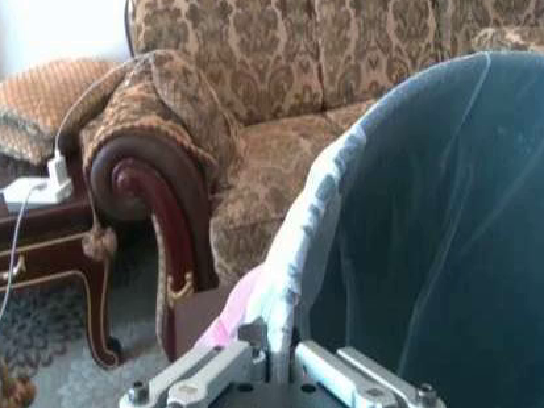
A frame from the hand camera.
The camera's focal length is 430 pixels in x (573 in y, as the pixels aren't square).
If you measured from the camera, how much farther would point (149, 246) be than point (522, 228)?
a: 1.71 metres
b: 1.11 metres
a
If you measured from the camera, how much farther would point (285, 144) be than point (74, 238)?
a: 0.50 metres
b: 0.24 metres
b
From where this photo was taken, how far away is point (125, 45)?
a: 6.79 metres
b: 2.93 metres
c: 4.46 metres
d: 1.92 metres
d
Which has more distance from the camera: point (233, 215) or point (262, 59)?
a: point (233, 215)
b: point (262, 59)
b
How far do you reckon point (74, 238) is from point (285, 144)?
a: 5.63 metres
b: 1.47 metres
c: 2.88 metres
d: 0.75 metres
d
